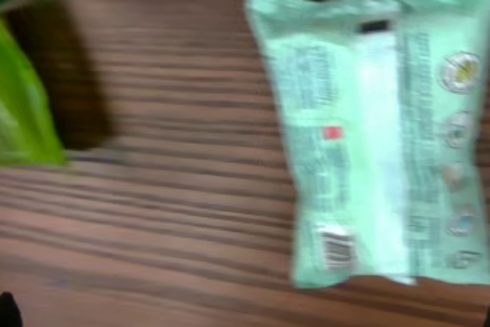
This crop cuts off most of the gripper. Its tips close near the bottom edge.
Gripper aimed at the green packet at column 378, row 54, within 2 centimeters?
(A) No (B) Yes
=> A
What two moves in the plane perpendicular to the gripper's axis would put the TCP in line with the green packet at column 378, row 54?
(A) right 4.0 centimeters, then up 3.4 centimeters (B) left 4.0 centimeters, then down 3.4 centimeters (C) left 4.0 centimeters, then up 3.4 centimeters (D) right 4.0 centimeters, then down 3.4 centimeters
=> A
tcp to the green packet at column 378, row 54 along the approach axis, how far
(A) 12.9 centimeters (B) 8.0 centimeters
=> B
